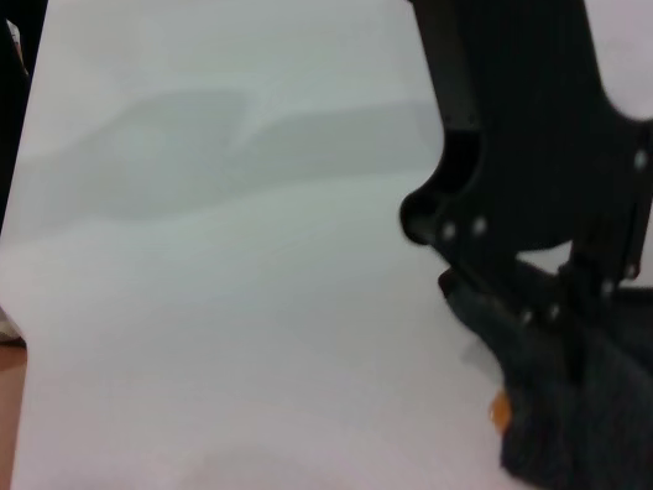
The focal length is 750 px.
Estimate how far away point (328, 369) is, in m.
0.30
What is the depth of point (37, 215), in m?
0.41
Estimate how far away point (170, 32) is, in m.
0.56
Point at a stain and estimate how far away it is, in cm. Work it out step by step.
Location: (500, 407)
Endpoints: (500, 390), (500, 433)
Apparent size = 433 - 390 = 43 px
True size ≈ 1.6 cm
Distance = focal length × true size / apparent size = 750 × 1.6 / 43 = 27.9 cm
